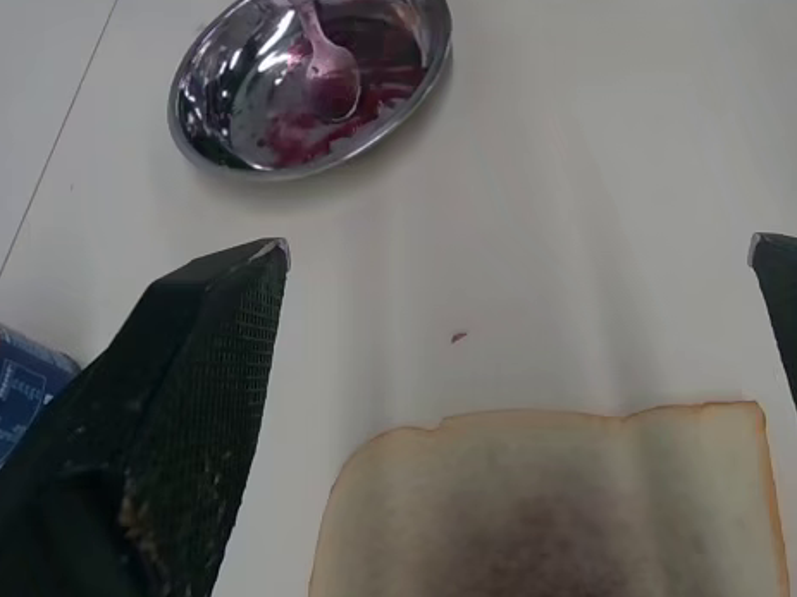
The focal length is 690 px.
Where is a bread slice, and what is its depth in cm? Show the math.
Location: (503, 510)
Edges: (327, 505), (775, 505)
Apparent size = 775 - 327 = 448 px
Real size ≈ 13.3 cm
Depth = focal length · real size / apparent size = 690 · 13.3 / 448 = 20.5 cm
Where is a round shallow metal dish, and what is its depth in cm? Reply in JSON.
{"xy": [222, 102], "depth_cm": 33.0}
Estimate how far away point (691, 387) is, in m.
0.21
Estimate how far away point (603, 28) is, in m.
0.31
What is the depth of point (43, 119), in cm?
37.8
